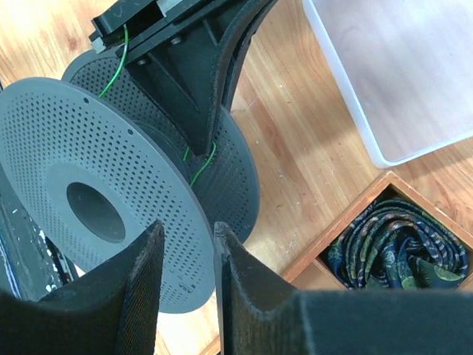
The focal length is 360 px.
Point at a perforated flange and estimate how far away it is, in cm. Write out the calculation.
Location: (97, 181)
Endpoints: (8, 87), (204, 302)
Span in the image = √((204 - 8)² + (302 - 87)²) = 291 px
True span ≈ 18.1 cm
Depth = focal length × true span / span in the image = 360 × 18.1 / 291 = 22.4 cm
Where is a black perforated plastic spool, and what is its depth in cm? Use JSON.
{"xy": [226, 187], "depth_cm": 25.5}
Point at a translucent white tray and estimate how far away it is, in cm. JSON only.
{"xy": [442, 54], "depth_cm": 29.3}
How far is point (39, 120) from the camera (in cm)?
21.6
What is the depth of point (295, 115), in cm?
33.2
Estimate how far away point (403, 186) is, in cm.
25.9
